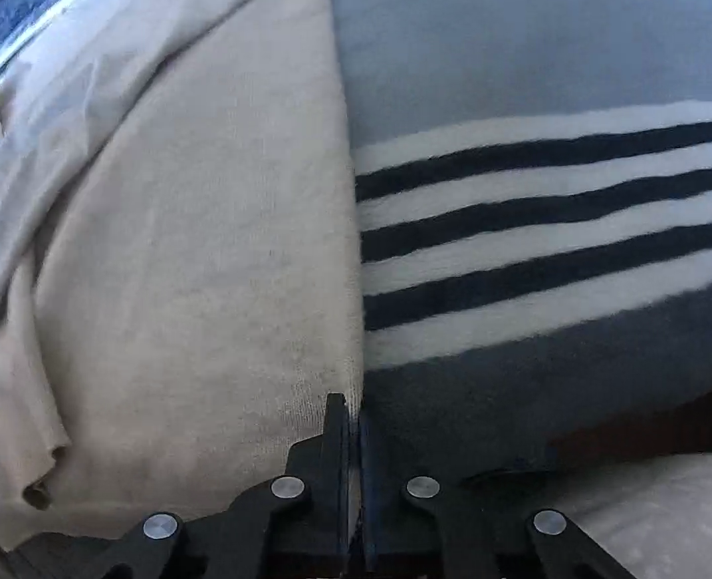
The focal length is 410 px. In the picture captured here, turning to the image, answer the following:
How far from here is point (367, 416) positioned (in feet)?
0.35

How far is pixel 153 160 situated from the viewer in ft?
0.56

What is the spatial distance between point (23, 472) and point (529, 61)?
29.9 centimetres

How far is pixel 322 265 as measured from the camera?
13.5 cm

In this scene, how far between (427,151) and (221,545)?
14.4cm

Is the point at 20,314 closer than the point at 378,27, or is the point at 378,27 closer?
the point at 20,314

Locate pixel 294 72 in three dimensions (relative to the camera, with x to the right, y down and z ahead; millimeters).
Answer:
(-28, -102, 172)

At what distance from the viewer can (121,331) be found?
0.484ft

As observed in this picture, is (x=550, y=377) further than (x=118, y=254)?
No

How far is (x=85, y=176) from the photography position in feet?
0.59

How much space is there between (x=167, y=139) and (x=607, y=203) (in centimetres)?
19.4

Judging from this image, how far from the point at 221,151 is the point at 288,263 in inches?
2.69

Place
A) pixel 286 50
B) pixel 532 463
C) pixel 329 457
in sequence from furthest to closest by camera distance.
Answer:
pixel 286 50, pixel 532 463, pixel 329 457

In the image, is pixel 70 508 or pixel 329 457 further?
pixel 70 508

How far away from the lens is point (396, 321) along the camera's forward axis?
134 millimetres

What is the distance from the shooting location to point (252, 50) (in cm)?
18.5

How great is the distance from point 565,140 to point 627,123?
35mm

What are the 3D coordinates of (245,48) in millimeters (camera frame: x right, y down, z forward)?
(-58, -130, 187)

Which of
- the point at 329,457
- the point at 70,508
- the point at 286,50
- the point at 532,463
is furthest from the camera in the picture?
the point at 286,50

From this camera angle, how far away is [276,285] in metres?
0.14

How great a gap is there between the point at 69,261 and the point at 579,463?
0.740ft

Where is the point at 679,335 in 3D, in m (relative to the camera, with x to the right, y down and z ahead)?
(0.114, 0.015, 0.110)

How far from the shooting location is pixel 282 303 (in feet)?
0.44
